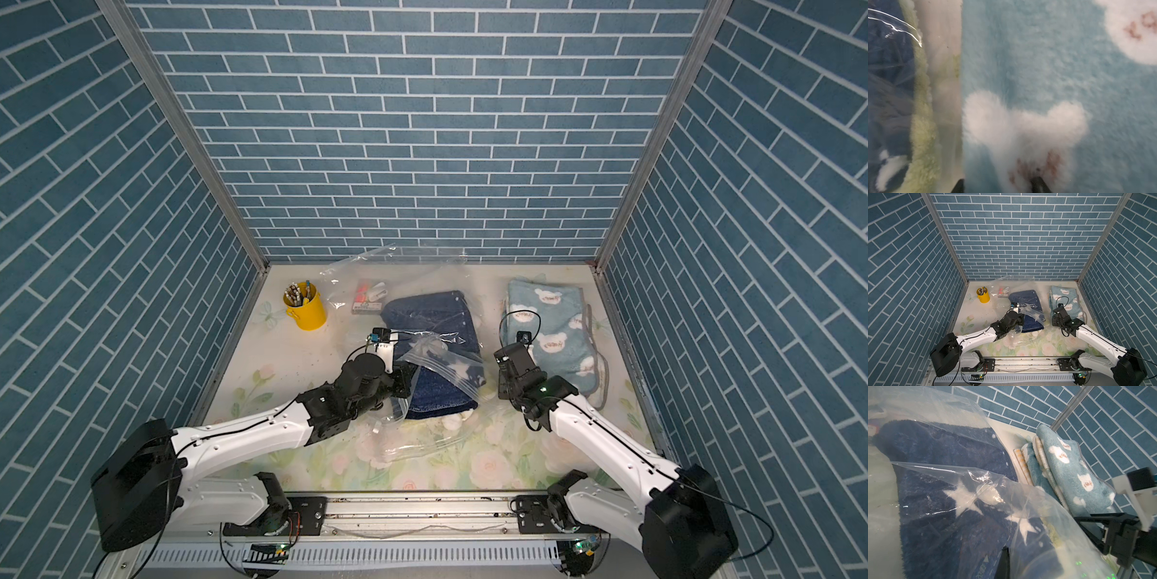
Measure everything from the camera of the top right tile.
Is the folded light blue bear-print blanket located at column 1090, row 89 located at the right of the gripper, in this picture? Yes.
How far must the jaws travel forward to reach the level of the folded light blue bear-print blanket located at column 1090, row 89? 0.021 m.
